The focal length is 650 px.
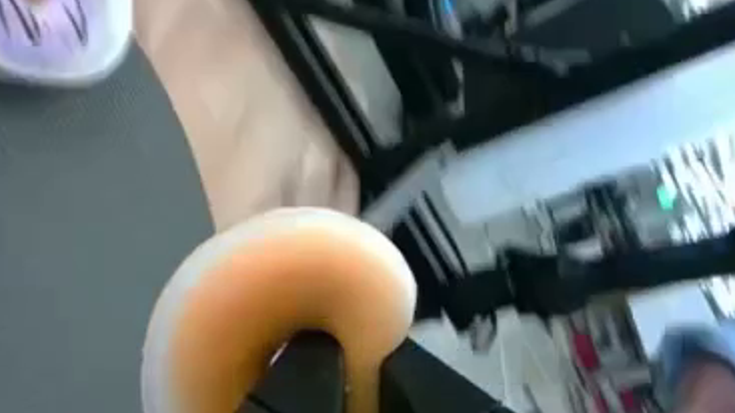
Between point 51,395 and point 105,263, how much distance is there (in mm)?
75

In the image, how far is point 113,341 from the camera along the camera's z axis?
0.986ft

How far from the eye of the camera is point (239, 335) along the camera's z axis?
0.093 metres

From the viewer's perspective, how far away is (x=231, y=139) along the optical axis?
18.94 inches

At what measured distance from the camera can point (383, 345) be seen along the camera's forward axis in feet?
0.305

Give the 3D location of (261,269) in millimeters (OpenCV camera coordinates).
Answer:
(-16, 9, 94)

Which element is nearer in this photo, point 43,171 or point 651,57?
point 43,171

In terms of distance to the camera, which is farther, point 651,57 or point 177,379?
point 651,57

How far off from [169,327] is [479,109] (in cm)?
65.5

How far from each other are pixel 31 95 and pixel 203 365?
274 millimetres

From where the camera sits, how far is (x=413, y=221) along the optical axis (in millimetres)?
747

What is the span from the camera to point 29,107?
30.7 centimetres

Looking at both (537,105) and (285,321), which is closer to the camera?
(285,321)

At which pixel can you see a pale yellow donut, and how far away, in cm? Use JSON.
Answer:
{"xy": [275, 335], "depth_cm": 9.4}

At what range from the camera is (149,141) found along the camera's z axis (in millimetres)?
387

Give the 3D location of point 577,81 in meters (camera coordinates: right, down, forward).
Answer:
(0.213, -0.128, 0.696)

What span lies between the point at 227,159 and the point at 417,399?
1.330 ft

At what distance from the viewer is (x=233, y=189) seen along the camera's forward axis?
456 mm
